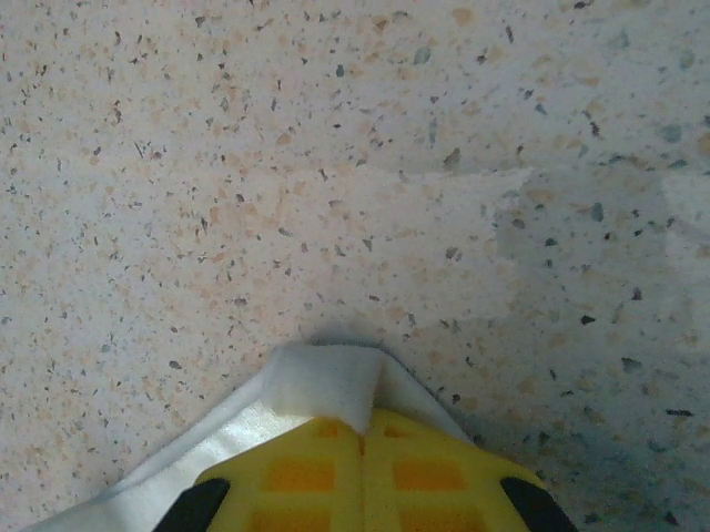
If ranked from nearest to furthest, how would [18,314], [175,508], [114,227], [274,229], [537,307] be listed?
1. [175,508]
2. [537,307]
3. [274,229]
4. [114,227]
5. [18,314]

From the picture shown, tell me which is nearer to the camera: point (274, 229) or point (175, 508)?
point (175, 508)

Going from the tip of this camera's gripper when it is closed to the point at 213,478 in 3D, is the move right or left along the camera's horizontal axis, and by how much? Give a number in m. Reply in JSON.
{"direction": "left", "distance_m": 0.023}

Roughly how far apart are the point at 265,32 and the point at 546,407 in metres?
0.099

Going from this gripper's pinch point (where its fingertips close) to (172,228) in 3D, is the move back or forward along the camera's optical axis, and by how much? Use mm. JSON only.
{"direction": "forward", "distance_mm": 22}

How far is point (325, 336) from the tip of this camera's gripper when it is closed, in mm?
22

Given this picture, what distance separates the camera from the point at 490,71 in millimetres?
79

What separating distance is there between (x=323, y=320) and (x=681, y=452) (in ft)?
0.229

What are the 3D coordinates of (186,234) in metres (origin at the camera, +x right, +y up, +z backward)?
(-0.044, 0.009, -0.113)

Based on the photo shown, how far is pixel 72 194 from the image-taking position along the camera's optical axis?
131 millimetres

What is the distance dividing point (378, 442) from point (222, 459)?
58 millimetres

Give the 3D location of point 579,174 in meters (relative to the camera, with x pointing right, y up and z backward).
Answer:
(0.039, 0.017, -0.075)

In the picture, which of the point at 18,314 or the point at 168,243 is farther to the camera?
the point at 18,314

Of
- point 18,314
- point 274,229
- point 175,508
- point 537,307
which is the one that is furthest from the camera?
point 18,314

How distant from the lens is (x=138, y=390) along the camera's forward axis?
0.126 m

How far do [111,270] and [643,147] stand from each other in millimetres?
133

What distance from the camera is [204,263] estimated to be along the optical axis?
111mm

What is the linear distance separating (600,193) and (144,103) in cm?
11.2

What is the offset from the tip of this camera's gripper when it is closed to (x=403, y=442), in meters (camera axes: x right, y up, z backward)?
(0.007, 0.005, 0.018)

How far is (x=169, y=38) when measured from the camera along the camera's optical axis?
110 millimetres

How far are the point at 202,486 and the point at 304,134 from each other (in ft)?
0.233

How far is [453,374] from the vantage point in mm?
87

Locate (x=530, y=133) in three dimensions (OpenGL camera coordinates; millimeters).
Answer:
(31, 25, -77)

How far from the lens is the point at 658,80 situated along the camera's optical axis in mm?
69

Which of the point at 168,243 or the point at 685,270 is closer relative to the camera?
the point at 685,270

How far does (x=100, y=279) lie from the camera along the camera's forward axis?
12.9cm

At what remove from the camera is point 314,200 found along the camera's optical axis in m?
0.096
